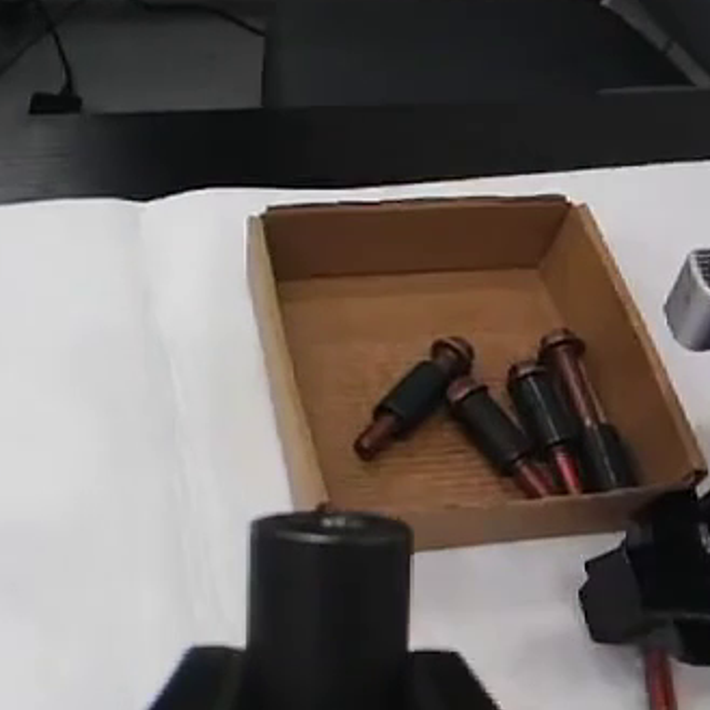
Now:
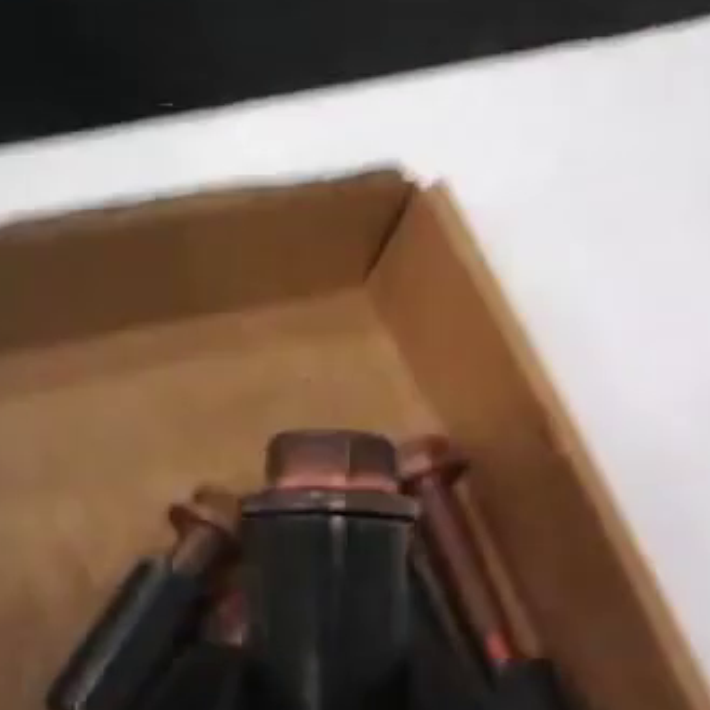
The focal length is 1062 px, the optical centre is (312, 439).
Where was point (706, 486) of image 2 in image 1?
out of view
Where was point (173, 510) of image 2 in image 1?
[436, 343]
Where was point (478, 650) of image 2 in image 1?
[578, 419]
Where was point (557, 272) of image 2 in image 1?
[649, 274]
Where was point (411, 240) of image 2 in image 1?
[565, 233]
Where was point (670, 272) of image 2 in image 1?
out of view
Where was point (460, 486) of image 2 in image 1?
[579, 359]
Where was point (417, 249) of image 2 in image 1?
[568, 236]
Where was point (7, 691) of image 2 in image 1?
[356, 408]
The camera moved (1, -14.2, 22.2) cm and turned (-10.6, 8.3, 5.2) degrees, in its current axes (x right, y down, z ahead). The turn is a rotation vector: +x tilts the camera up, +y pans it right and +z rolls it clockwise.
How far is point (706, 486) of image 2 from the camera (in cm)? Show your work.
Match in image 1: out of view, so can't triangulate
Depth by eye ≈ 26.6 cm
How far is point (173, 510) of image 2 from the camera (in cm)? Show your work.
Match in image 1: (436, 343)
Lens distortion: small
Without the rotation = (436, 343) rotated by (10.6, -8.3, -5.2) degrees = (264, 136)
Disparity in y = 136 - 510 = -374 px
Pixels from centre = 136 - 439 = -303 px
Depth = (focal length * move down - pixels from centre * move ahead) / disparity = (1062 * (-14.2) - (-303) * 22.2) / (-374) = (-15080.4 - (-6726.6)) / (-374) = -8353.8 / (-374) = 22.3 cm
